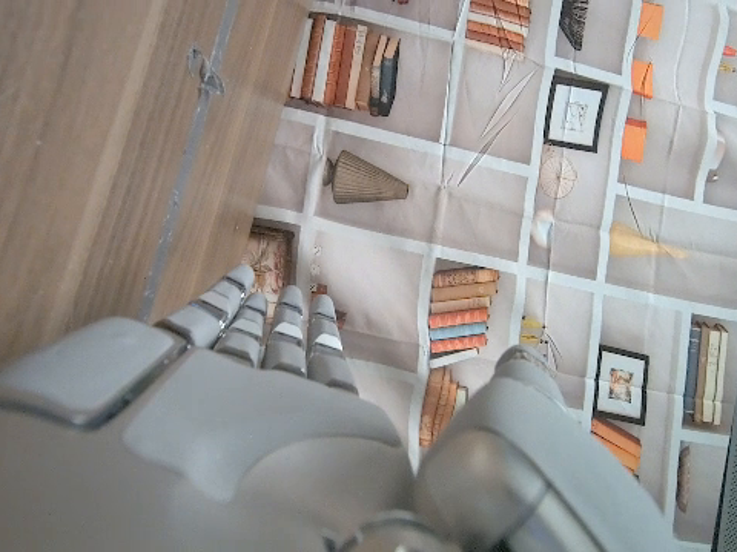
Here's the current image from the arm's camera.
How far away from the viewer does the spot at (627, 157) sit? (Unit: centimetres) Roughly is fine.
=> 63 cm.
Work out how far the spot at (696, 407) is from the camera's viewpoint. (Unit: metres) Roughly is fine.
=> 0.64 m.
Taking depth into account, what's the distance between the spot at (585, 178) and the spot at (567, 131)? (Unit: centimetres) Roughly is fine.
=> 8 cm.
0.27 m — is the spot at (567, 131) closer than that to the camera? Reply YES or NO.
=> NO.
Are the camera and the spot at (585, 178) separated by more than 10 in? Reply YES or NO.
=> YES.
